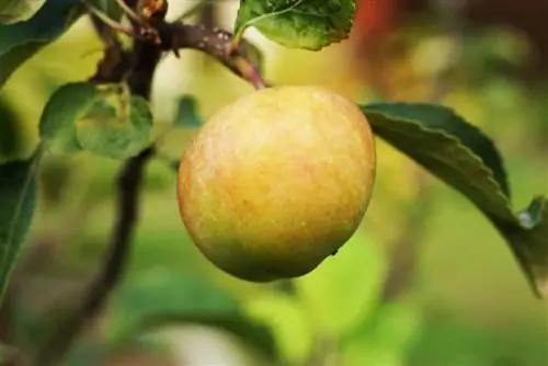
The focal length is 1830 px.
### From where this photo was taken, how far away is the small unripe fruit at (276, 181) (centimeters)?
The depth is 51.9 cm.

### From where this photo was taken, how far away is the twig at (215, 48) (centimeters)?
The depth is 57.9 cm.

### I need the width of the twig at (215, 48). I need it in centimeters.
Probably around 0.9 cm.

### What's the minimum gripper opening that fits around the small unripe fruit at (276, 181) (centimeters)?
6.1 cm wide.

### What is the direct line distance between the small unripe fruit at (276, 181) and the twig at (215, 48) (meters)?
Roughly 0.075 m in a straight line.

